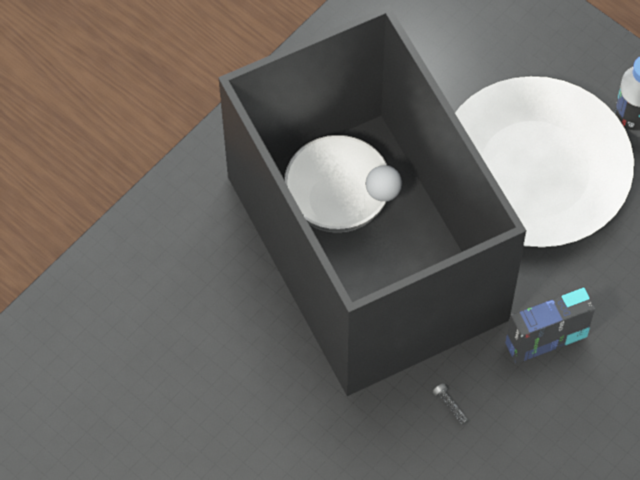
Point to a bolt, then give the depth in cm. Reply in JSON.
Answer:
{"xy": [449, 402], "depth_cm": 218.5}

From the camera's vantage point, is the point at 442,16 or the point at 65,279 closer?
the point at 65,279

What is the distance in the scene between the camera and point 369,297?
2010 millimetres

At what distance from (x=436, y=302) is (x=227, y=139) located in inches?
12.19

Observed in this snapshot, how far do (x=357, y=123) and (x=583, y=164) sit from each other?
0.859ft

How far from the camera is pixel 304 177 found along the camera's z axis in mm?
2299

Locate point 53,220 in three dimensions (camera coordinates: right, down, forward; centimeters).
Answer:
(-42.0, -3.1, 321.7)

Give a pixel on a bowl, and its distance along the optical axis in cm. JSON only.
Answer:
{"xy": [334, 183], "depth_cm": 230.8}

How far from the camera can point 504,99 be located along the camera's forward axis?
7.697 ft

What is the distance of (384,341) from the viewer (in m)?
2.115

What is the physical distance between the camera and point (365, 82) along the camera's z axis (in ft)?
7.437

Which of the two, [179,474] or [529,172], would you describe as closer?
[179,474]

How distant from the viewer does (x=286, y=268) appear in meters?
2.217

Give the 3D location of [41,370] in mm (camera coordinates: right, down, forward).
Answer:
(-302, 142, 2215)

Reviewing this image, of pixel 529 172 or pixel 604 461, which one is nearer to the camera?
pixel 604 461

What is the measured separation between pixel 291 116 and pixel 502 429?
0.414 m

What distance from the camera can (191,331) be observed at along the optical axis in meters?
2.235

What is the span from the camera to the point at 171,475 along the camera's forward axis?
2161mm

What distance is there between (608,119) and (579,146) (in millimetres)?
45
